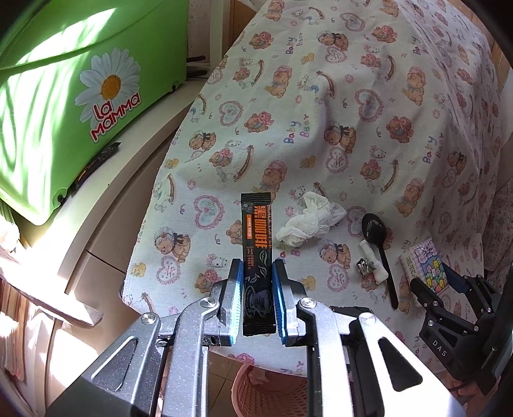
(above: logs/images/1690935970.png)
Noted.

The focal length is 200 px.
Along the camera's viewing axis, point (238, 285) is 97 mm out.
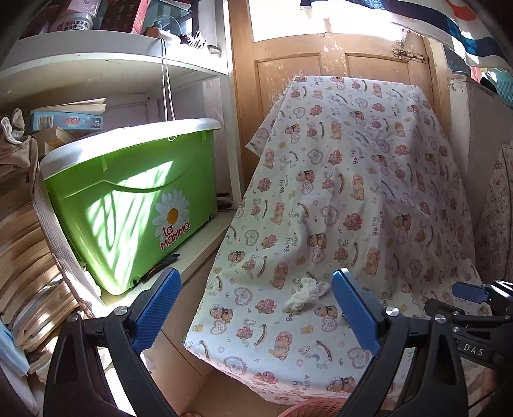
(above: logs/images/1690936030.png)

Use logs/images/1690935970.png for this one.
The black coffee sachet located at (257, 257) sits 125 mm from the camera.
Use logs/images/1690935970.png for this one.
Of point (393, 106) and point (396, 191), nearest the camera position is point (393, 106).
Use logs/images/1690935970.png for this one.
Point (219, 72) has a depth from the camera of 221 mm.
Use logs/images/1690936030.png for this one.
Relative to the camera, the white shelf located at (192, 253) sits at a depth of 421 mm.
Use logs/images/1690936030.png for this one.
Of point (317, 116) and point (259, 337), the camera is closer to point (259, 337).
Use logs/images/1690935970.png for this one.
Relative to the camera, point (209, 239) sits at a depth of 193 mm.
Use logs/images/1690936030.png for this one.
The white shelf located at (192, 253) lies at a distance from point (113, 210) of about 209 mm.
